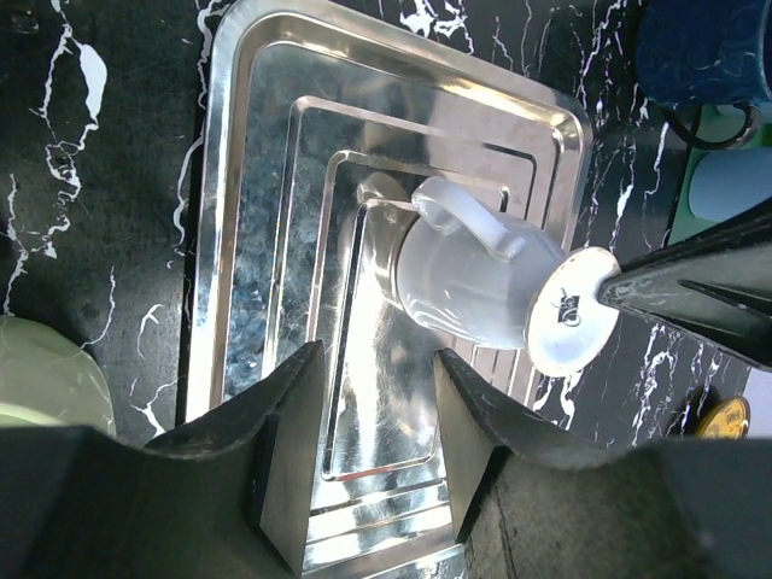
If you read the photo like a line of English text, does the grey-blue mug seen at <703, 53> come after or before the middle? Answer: after
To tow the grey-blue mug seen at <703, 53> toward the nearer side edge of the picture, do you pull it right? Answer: yes
